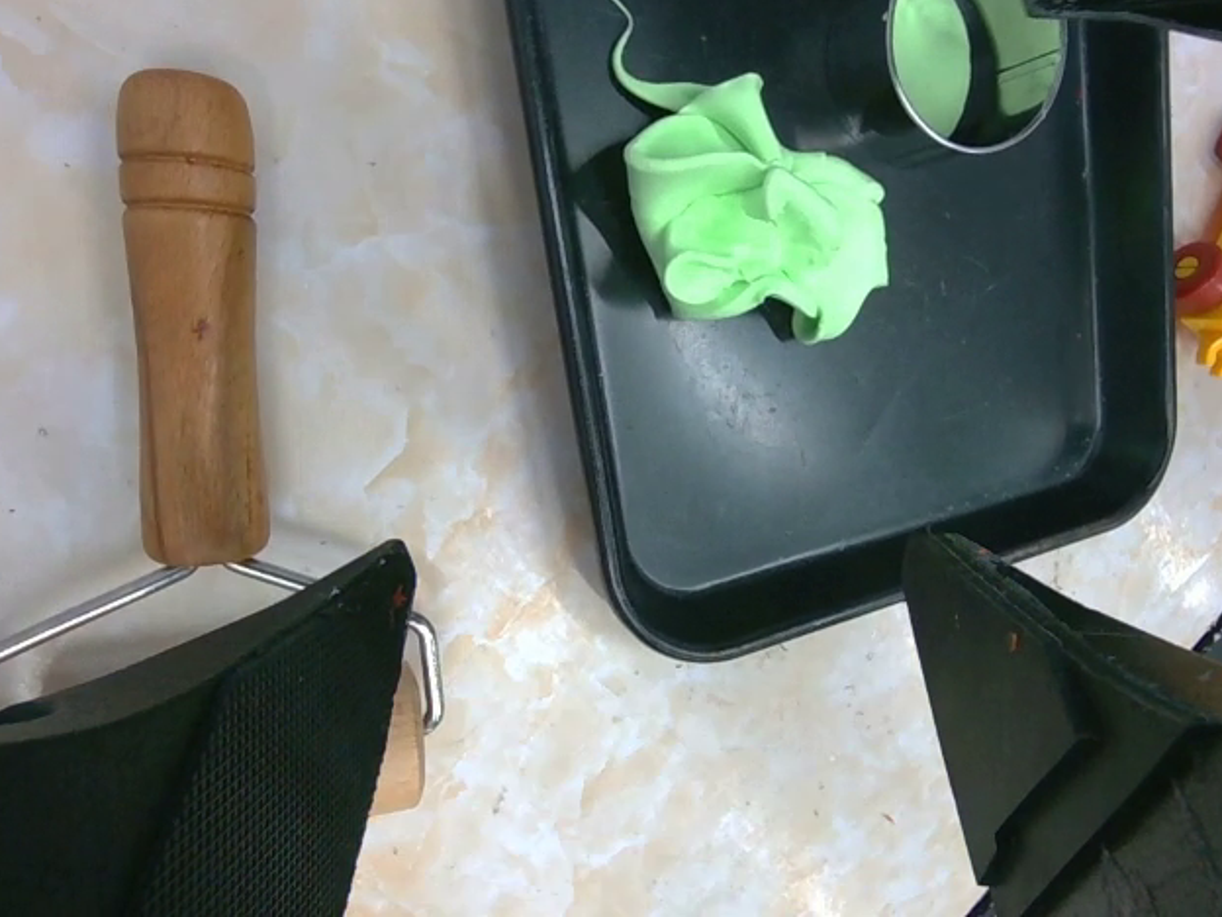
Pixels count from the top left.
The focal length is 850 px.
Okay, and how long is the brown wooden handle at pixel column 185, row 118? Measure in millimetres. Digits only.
115

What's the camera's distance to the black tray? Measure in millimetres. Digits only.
323

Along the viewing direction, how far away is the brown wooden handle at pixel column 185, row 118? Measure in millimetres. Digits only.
190

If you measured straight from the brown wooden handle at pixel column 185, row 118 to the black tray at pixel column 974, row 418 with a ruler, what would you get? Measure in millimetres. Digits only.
270

